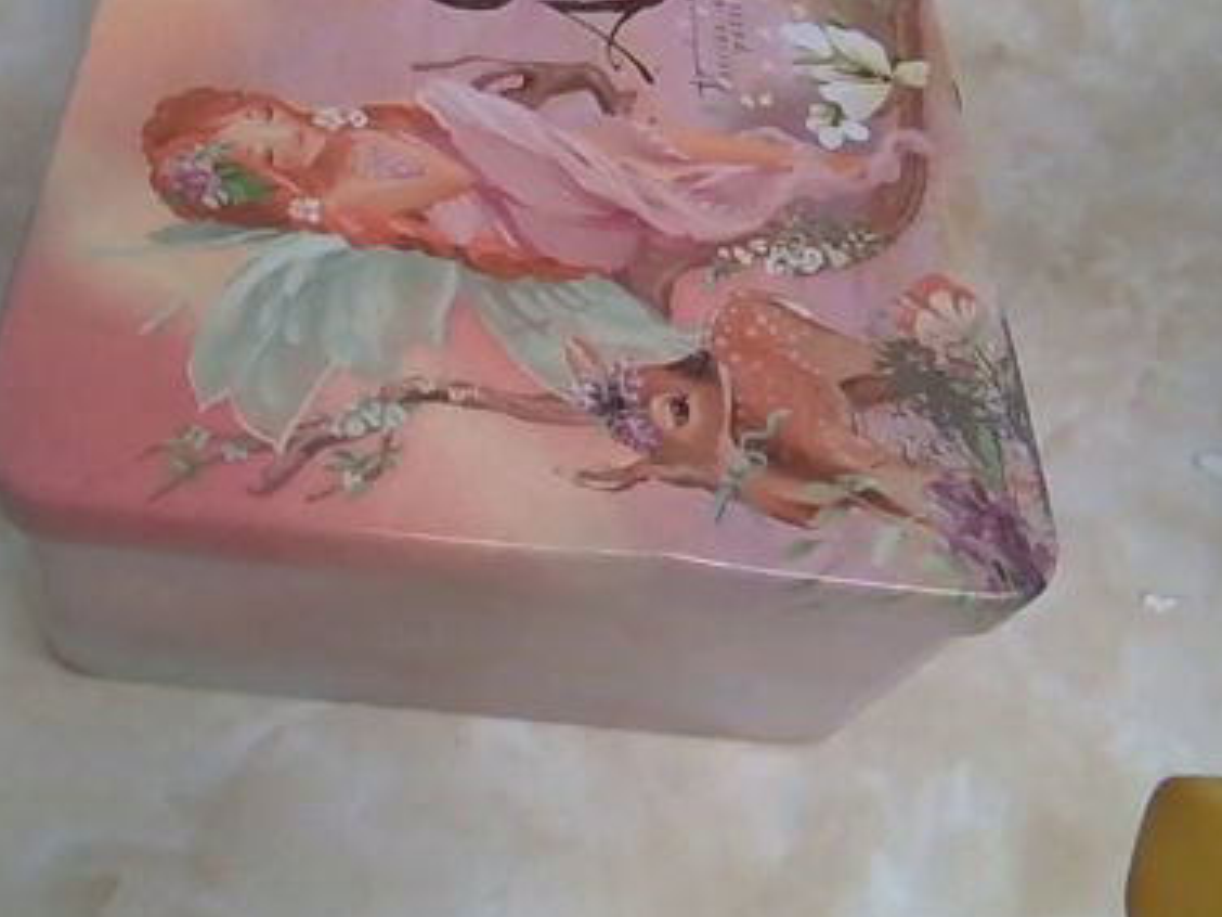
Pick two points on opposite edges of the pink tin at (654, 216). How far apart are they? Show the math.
True size ~ 17.4 cm
Endpoints: (55, 146), (978, 255)
Size in pixels = sqrt((978 - 55)**2 + (255 - 146)**2) = 929 px
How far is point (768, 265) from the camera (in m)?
0.239
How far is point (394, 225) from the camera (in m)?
0.226
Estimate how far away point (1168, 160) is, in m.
0.407
